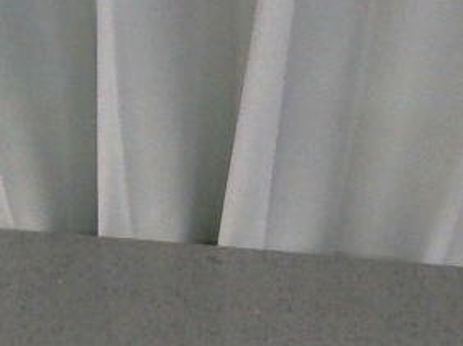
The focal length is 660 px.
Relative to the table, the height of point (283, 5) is 23 cm.
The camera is 33 cm above the table.
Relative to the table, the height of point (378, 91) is 16 cm.
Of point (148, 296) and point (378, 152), point (148, 296) is lower.
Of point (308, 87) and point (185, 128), point (185, 128) is lower.
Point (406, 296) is 0 cm above the table.
